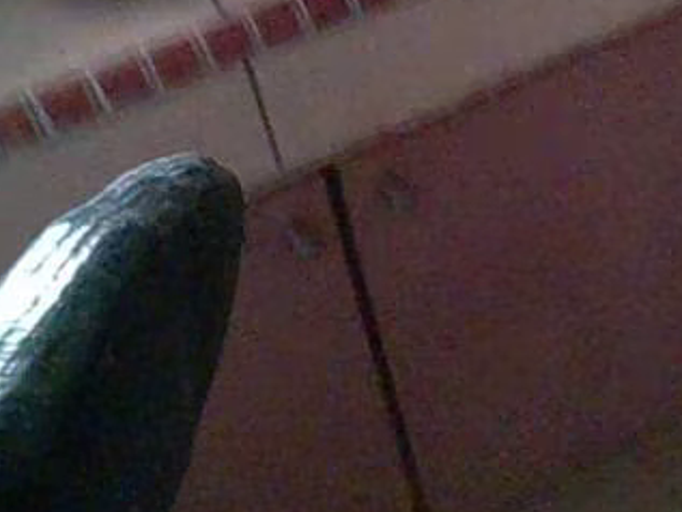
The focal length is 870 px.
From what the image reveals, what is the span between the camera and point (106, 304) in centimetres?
7.0

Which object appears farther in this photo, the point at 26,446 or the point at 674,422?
the point at 674,422

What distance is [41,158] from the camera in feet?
1.03

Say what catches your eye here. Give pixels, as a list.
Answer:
- brown cabinet doors (573, 242)

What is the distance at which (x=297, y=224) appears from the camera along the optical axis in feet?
1.46

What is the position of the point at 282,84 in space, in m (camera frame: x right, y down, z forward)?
(-0.022, -0.066, 0.337)

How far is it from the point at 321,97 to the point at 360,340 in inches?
8.65

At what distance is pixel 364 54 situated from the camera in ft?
1.13

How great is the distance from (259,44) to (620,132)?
269 mm

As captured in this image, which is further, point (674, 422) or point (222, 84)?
point (674, 422)

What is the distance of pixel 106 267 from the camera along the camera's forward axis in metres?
0.07

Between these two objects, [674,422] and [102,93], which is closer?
[102,93]

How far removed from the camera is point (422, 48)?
0.35 m

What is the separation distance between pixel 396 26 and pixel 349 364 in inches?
10.23

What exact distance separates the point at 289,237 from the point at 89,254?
0.38 m

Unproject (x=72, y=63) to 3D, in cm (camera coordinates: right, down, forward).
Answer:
(-9.5, -6.9, 31.8)

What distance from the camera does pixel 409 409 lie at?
0.62m

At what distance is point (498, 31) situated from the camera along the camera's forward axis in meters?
0.36
